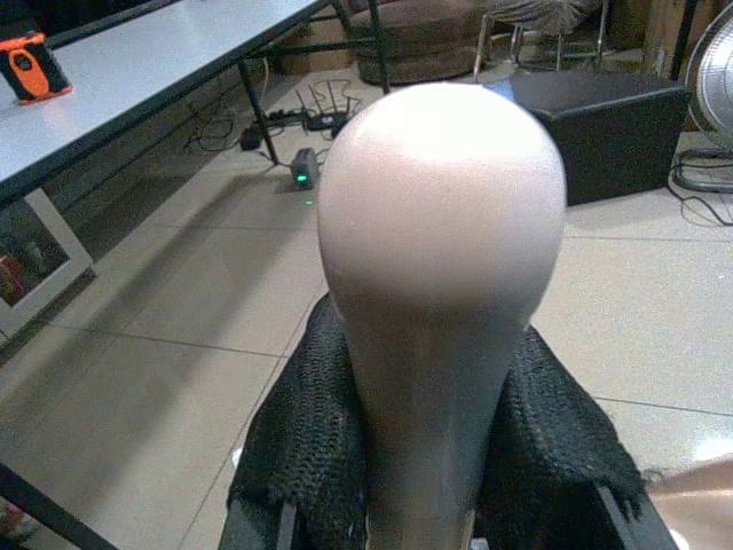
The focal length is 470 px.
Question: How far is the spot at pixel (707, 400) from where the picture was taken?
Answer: About 0.824 meters.

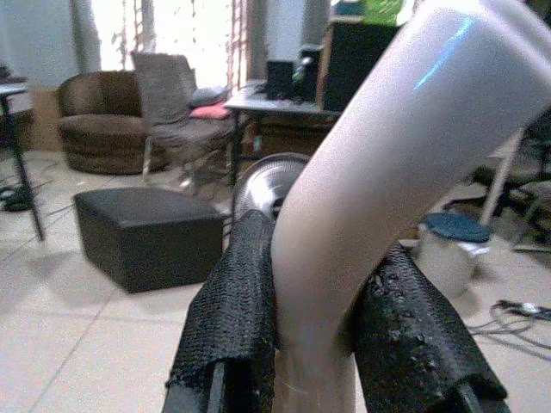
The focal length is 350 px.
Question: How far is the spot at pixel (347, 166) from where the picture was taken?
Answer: About 0.062 meters.

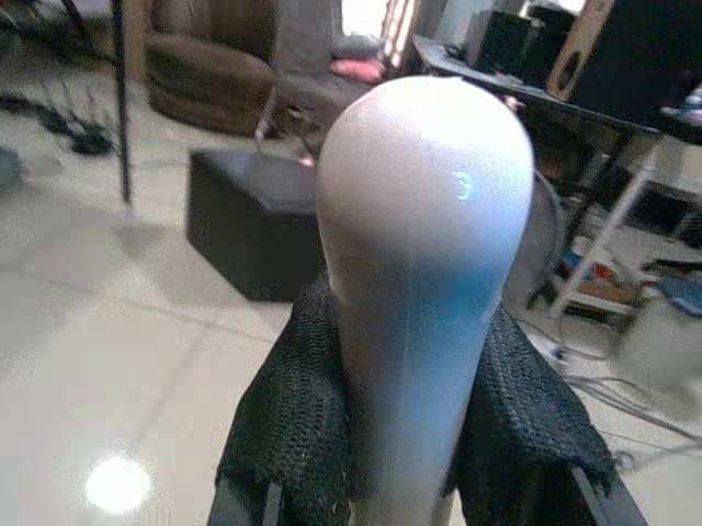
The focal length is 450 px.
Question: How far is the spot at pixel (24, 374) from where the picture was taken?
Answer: About 0.833 meters.

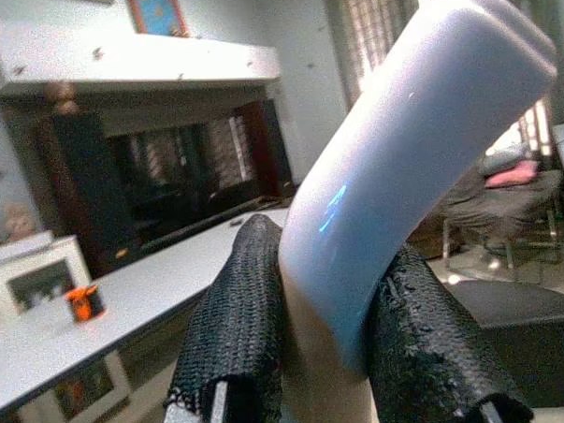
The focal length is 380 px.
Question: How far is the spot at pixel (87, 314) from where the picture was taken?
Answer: About 1.011 meters.

